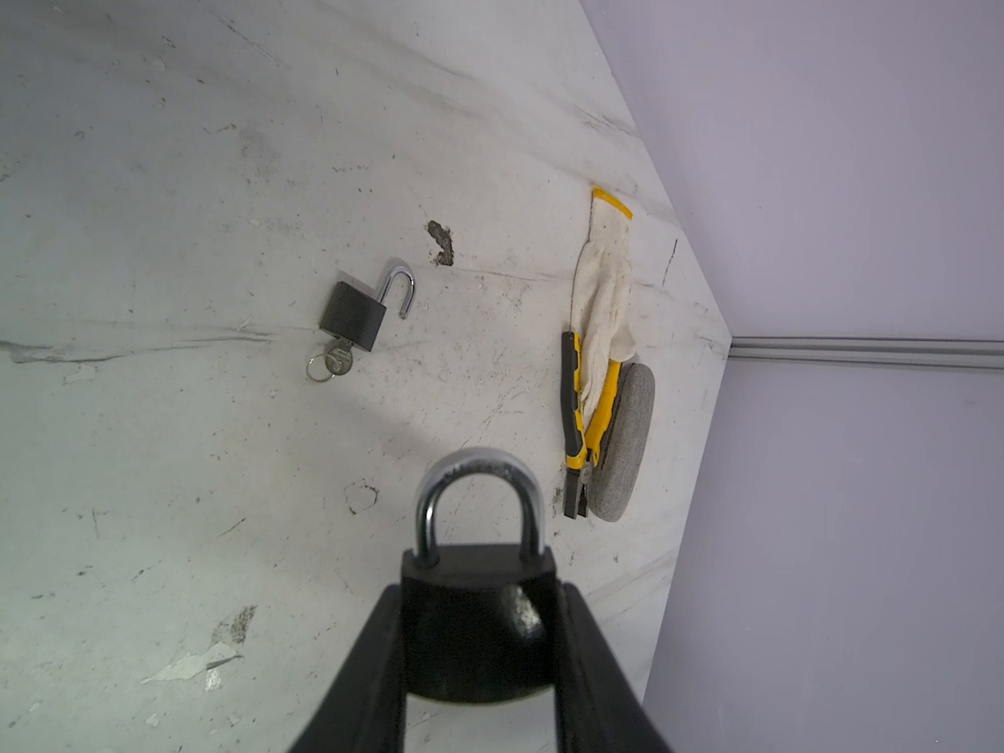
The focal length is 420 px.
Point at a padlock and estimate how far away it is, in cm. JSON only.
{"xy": [477, 592], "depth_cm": 7.9}
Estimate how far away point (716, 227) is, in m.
0.570
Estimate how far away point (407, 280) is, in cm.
28.3
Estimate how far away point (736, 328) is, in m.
0.746
